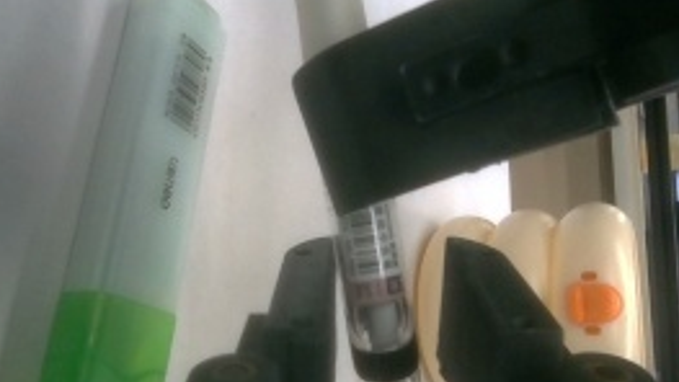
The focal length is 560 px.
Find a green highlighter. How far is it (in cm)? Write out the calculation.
Pixel: (132, 233)
Edge pixels: (84, 204), (187, 228)
Apparent size = √((187 - 84)² + (228 - 204)²) = 106 px
True size ≈ 2.2 cm
Distance = focal length · true size / apparent size = 560 · 2.2 / 106 = 11.6 cm
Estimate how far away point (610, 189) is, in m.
1.510
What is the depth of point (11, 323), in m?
0.107
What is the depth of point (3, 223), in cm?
10.7
